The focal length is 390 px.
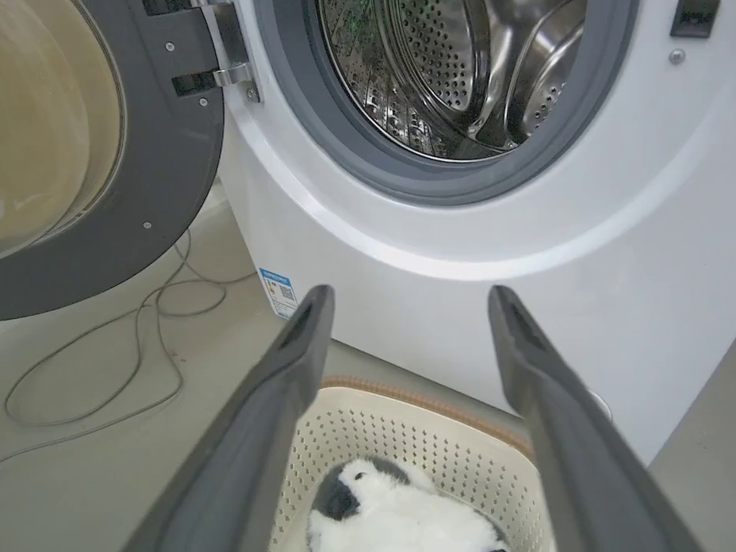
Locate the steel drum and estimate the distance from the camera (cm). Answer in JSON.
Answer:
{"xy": [453, 65], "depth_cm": 67.0}

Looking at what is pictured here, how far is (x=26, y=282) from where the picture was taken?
0.432 m

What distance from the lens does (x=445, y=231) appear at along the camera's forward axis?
16.17 inches

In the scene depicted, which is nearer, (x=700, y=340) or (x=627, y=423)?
(x=700, y=340)

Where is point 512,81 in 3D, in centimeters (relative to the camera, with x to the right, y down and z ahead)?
(23.9, -32.4, 62.6)

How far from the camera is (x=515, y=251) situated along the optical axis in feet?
1.218

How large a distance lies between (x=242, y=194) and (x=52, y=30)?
25.9 cm

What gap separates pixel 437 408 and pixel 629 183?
27.7 centimetres

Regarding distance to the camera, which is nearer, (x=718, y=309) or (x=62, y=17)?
(x=718, y=309)

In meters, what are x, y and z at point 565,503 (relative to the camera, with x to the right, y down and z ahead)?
(0.032, 0.037, 0.060)

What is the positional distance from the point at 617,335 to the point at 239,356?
0.595 metres

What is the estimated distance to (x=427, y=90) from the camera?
72.0cm

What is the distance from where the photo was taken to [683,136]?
243 millimetres

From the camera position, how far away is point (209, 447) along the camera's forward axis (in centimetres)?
6.7

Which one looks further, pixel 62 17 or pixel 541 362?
pixel 62 17

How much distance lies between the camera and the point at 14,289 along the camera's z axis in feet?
1.407

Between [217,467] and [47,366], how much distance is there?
91.5 cm

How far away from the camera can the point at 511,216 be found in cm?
35.7
